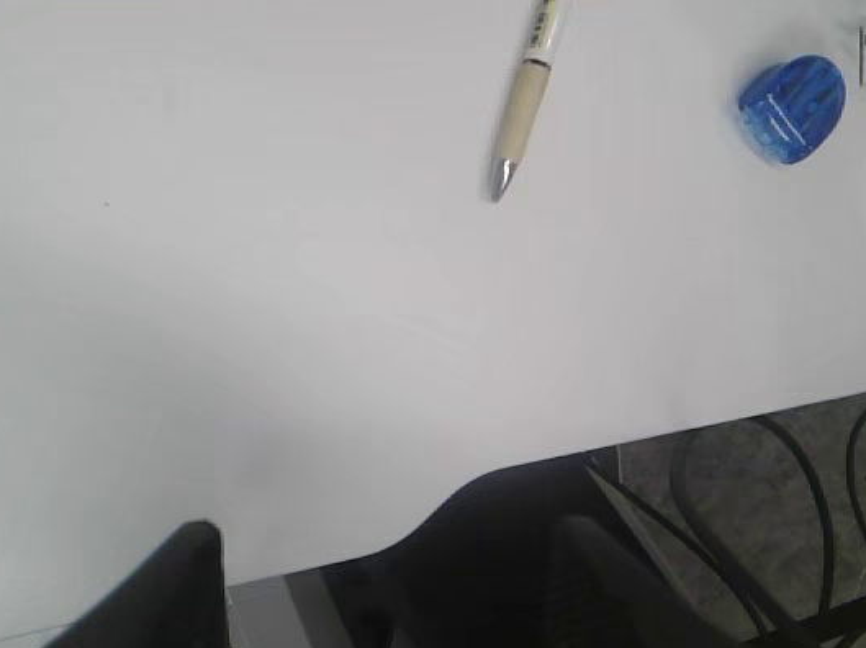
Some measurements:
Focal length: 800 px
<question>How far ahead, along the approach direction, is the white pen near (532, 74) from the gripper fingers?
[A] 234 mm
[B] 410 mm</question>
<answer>[A]</answer>
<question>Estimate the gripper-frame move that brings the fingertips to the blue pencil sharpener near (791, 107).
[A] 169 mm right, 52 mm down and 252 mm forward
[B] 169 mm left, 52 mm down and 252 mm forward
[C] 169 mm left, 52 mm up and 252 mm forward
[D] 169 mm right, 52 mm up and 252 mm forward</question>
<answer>[D]</answer>
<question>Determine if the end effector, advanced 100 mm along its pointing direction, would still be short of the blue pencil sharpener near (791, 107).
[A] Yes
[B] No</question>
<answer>[A]</answer>
